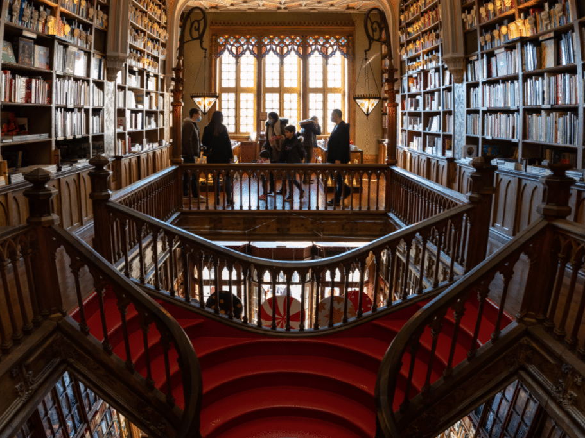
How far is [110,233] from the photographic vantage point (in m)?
3.98

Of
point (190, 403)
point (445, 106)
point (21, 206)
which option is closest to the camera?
point (190, 403)

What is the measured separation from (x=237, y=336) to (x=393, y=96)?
166 inches

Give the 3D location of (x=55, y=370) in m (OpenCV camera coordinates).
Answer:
(-1.35, 0.86, 2.77)

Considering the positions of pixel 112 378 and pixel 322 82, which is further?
pixel 322 82

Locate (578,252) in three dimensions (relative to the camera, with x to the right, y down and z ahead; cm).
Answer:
(139, 16, 243)

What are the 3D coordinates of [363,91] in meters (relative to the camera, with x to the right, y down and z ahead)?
(1.94, -3.49, 13.51)

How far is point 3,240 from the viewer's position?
2.44 meters

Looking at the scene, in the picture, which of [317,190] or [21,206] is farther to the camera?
[317,190]

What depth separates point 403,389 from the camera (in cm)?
370

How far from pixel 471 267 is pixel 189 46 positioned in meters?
11.2

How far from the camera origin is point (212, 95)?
26.1 feet

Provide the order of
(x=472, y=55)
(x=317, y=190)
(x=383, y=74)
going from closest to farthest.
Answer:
1. (x=317, y=190)
2. (x=472, y=55)
3. (x=383, y=74)

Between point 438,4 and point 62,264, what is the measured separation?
729 cm

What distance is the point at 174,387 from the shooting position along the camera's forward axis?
3.63m

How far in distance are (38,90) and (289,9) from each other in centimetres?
917

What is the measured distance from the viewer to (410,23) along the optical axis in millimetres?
10501

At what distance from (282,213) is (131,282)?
4203 mm

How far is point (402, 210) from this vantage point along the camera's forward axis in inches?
251

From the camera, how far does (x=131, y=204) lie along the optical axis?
473cm

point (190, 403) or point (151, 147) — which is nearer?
point (190, 403)

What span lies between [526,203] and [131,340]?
4.23m

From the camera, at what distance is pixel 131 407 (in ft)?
9.24
